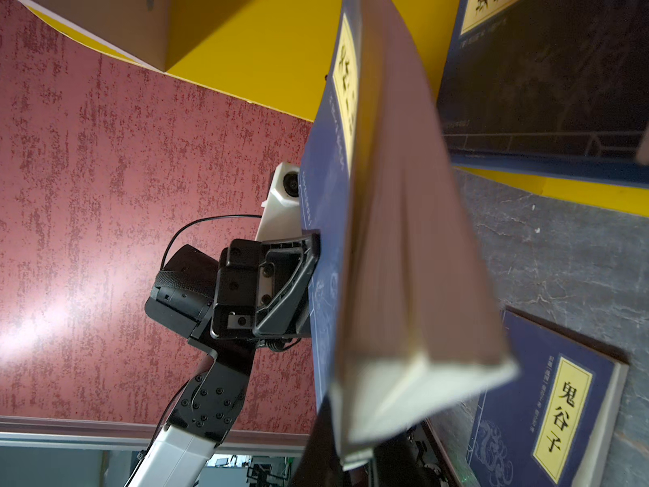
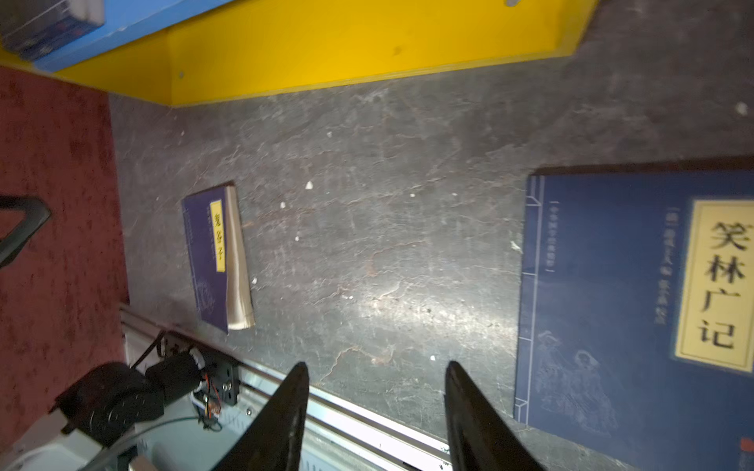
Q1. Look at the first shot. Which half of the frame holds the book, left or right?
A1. right

